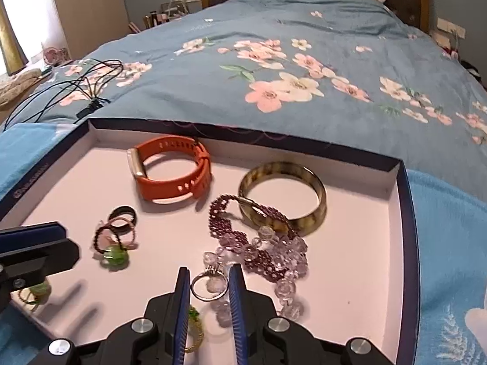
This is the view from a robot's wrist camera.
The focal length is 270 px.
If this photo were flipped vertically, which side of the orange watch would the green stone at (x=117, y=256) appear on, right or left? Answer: Left.
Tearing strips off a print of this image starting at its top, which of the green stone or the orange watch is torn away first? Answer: The orange watch.
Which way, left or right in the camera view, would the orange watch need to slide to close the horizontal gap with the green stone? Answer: Left.
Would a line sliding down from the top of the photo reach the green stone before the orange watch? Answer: No.
